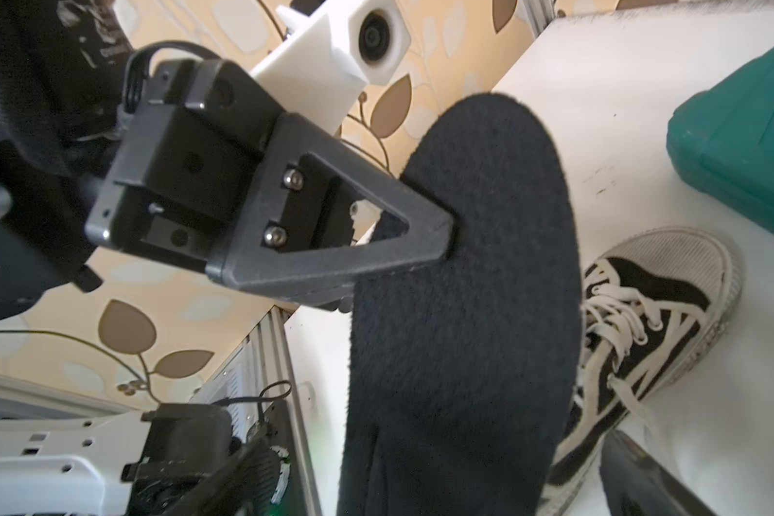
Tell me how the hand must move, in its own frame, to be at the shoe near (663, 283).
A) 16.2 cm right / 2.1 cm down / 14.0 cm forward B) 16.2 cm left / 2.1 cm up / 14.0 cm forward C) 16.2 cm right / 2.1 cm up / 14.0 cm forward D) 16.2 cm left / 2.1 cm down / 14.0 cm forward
A) 16.2 cm right / 2.1 cm down / 14.0 cm forward
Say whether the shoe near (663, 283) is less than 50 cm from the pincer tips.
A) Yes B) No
A) Yes
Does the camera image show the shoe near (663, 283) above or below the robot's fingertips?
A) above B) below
A) above
